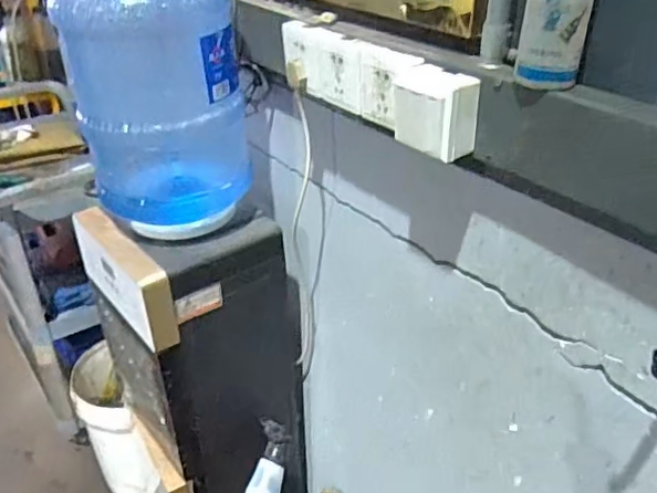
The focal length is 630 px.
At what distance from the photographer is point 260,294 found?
114.0 centimetres

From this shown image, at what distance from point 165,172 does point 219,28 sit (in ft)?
0.78

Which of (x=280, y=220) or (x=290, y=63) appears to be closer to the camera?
(x=290, y=63)

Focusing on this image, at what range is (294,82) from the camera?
91.6 cm

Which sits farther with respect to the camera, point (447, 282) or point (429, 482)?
point (429, 482)

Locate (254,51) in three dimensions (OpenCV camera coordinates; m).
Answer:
(-0.126, -0.334, 1.083)

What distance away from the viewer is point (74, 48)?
90.7cm

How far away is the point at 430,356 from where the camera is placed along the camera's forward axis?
38.94 inches

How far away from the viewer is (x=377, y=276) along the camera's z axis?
1.03 meters

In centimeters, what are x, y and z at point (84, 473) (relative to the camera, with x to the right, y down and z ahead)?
(-72.5, 67.6, 188.0)

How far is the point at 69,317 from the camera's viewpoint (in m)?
1.76

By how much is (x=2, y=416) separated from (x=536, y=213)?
2.08 meters

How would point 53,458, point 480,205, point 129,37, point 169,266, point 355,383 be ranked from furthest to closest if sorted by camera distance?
point 53,458
point 355,383
point 169,266
point 129,37
point 480,205

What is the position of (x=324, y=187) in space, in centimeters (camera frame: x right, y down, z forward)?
(-0.7, -10.1, 107.9)

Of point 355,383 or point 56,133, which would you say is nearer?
point 355,383

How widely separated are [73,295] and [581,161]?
155.8 centimetres

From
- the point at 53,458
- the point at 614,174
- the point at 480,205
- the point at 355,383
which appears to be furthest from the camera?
the point at 53,458

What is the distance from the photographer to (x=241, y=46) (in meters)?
1.09

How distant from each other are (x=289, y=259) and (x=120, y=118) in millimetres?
444

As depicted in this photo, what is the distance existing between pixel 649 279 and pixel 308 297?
718 millimetres

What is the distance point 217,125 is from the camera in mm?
998

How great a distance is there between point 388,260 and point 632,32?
1.618 feet

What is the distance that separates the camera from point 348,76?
0.82 metres
